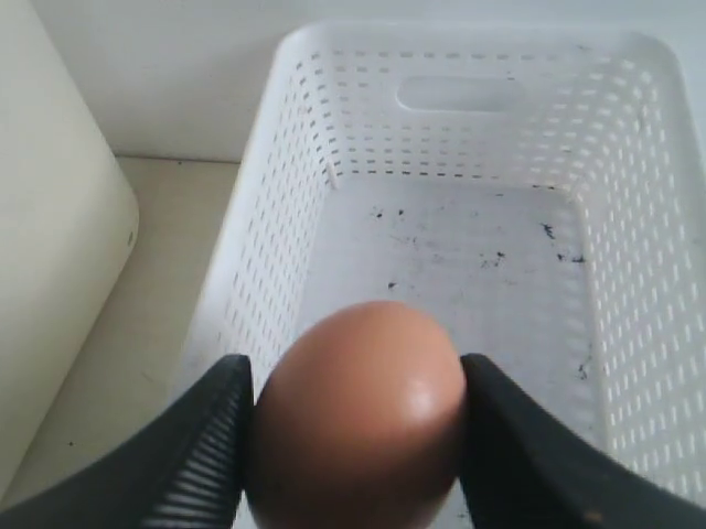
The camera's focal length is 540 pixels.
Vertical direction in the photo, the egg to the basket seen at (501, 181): up.
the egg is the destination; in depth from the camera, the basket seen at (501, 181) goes closer
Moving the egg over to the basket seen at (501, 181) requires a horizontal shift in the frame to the right.
